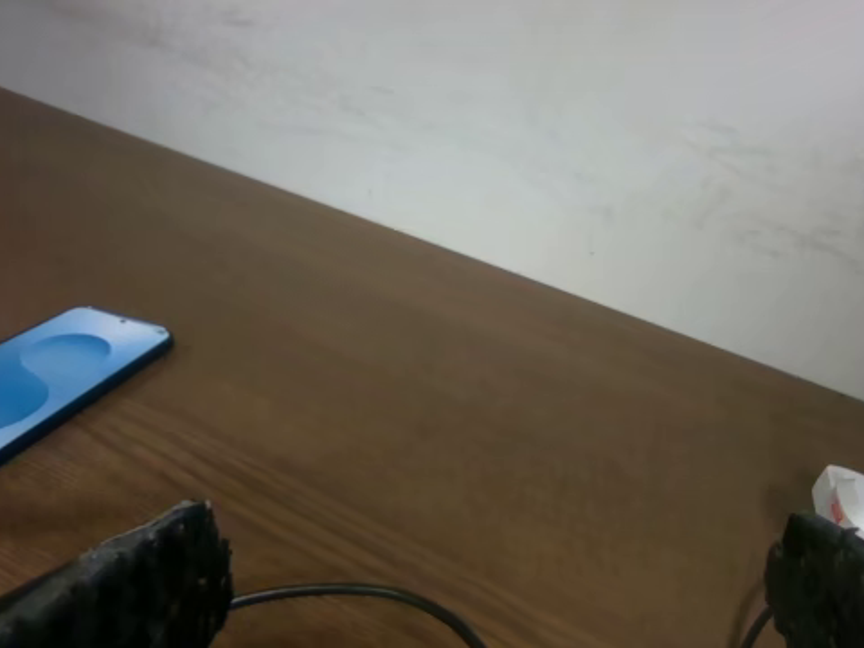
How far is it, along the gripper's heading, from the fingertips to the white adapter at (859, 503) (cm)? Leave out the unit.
19.2
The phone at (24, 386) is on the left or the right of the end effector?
left
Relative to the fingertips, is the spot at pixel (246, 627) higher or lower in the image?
lower
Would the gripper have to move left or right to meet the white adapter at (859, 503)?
right
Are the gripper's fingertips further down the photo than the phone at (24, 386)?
yes
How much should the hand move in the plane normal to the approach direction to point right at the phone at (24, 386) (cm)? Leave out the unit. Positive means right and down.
[-27.1, 9.6]
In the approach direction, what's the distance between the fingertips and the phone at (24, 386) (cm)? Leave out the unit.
20.7
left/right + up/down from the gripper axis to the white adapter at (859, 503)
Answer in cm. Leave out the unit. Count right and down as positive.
[20.4, 16.3]
